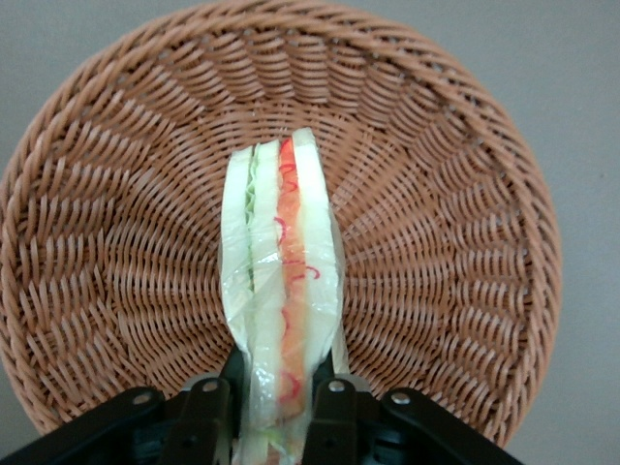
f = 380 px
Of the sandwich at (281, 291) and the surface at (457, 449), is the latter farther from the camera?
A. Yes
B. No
B. No
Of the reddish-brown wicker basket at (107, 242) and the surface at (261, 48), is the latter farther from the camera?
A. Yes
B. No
B. No
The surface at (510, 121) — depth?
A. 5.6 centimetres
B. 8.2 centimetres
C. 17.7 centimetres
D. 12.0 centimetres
C. 17.7 centimetres
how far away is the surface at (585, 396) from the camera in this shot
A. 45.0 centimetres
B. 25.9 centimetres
B. 25.9 centimetres
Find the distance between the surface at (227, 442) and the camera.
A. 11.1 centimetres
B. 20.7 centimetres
A. 11.1 centimetres
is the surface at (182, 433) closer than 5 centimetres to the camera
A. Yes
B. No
B. No
